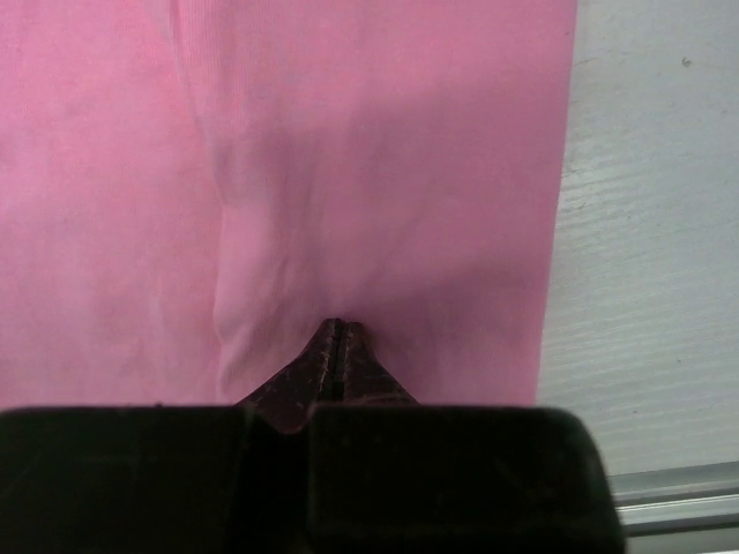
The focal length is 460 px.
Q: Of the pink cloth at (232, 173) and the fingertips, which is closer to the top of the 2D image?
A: the pink cloth at (232, 173)
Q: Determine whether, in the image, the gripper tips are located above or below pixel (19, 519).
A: above
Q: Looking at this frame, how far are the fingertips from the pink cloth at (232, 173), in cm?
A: approx. 6.1 cm
